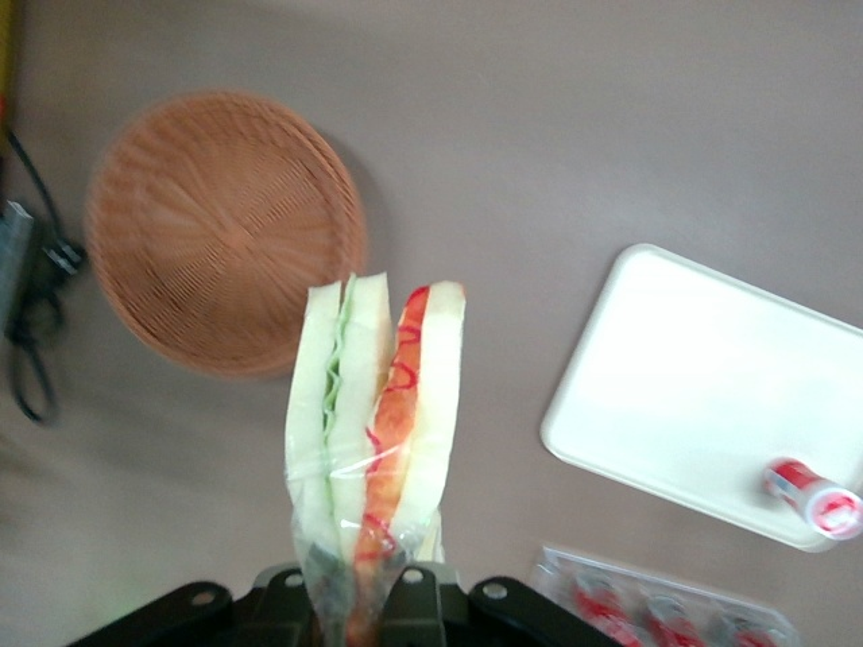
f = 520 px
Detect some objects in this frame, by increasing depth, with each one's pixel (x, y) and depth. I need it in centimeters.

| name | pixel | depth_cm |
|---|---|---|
| red and white bottle | [831, 508] | 52.9 |
| brown wicker basket | [212, 220] | 57.2 |
| white tray | [684, 379] | 59.2 |
| red and white bottle | [596, 601] | 61.3 |
| clear plastic package | [637, 608] | 64.0 |

